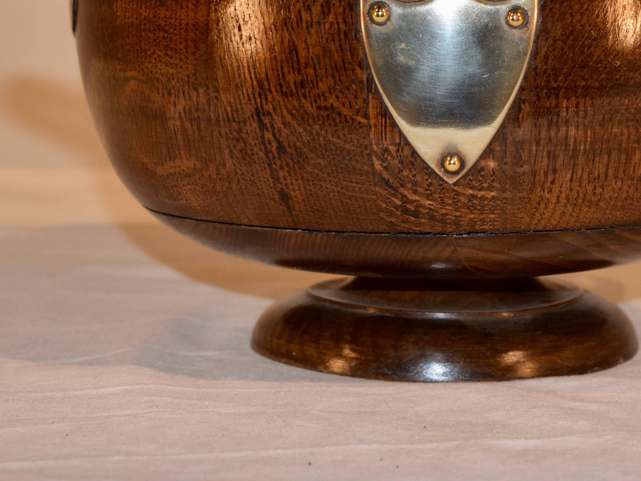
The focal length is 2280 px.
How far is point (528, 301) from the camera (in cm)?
74.8
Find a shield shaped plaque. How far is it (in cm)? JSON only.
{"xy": [448, 66], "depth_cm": 66.0}
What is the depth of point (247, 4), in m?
0.67
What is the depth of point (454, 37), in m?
0.66
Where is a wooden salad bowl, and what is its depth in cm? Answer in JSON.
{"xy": [449, 96], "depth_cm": 66.2}
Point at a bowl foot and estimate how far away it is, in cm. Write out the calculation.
Location: (447, 330)
Endpoints: (255, 330), (634, 334)
Span in the image = √((634 − 255)² + (334 − 330)²) = 379 px
Actual span ≈ 12.3 cm
Depth = focal length × actual span / span in the image = 2280 × 12.3 / 379 = 74.0 cm
